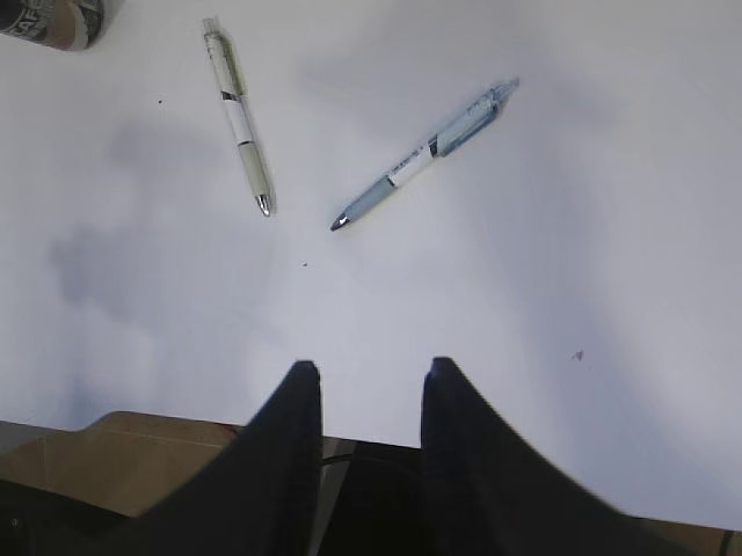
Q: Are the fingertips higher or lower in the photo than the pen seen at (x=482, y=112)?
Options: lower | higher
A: lower
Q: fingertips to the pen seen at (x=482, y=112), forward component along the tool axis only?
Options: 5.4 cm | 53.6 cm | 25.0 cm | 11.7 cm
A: 25.0 cm
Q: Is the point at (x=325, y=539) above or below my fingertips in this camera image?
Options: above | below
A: below
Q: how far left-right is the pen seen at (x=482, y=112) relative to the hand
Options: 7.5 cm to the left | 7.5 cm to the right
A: 7.5 cm to the right
